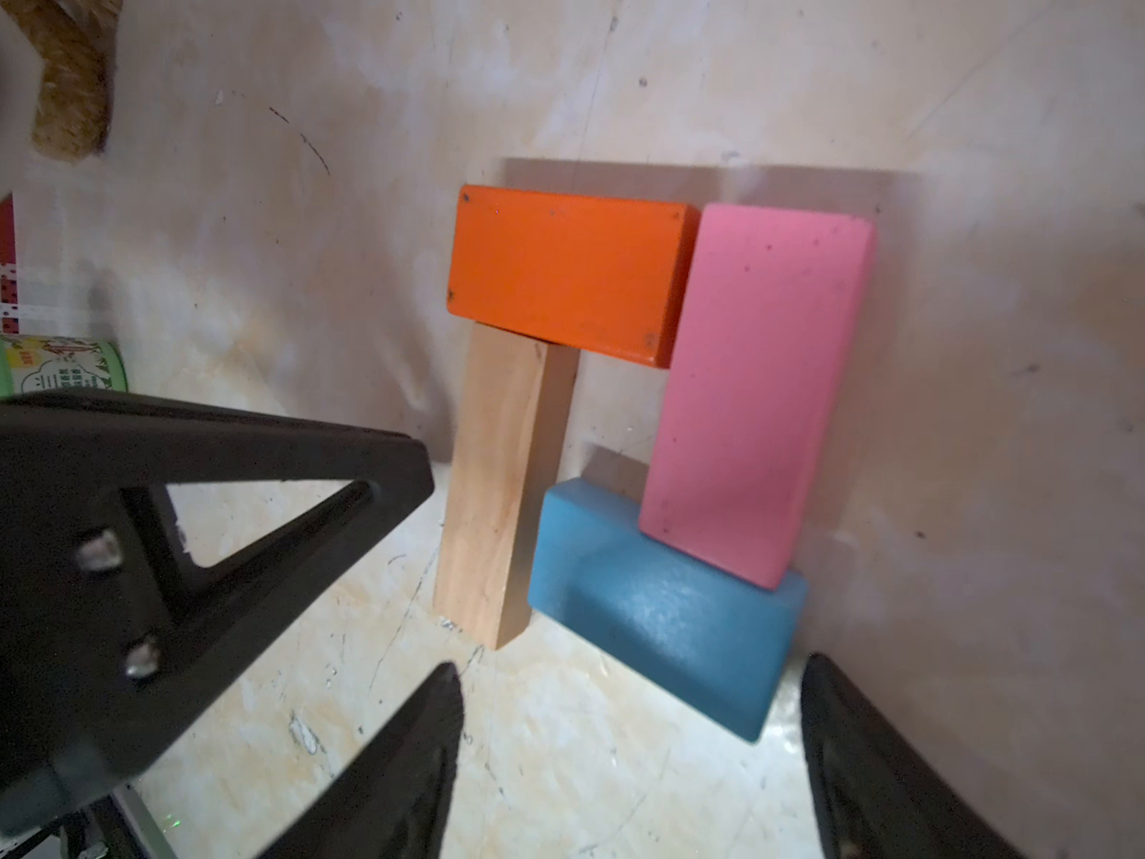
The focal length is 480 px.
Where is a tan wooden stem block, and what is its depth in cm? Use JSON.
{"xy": [520, 371], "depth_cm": 11.3}
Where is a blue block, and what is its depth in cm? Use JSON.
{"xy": [683, 621], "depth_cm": 9.5}
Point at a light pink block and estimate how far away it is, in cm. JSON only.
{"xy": [783, 266], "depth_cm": 8.0}
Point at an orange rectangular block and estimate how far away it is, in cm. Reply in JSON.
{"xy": [568, 270], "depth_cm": 10.1}
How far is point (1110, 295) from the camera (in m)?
0.072
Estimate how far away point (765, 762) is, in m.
0.104
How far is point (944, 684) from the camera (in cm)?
8.6
